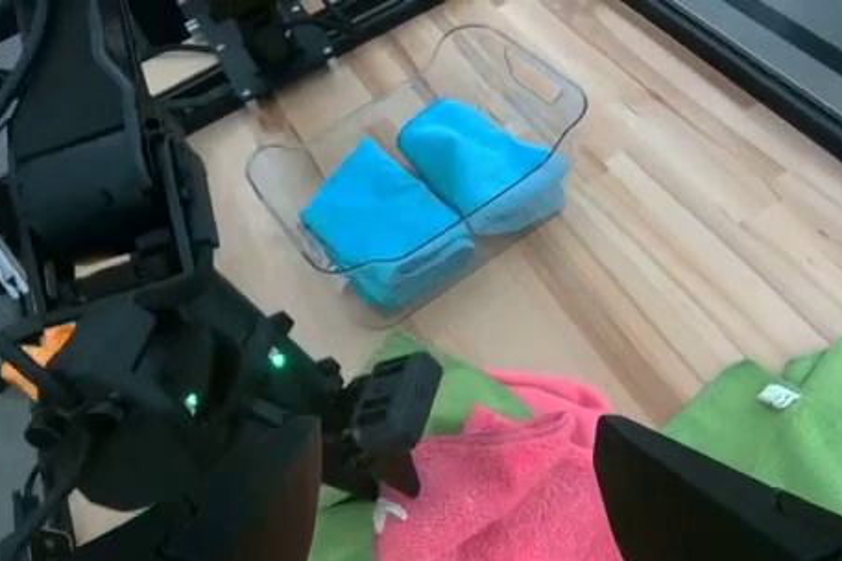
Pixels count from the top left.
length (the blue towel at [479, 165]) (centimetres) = 16.6
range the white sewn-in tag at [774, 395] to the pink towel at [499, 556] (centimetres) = 22.3
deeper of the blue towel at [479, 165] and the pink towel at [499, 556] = blue towel
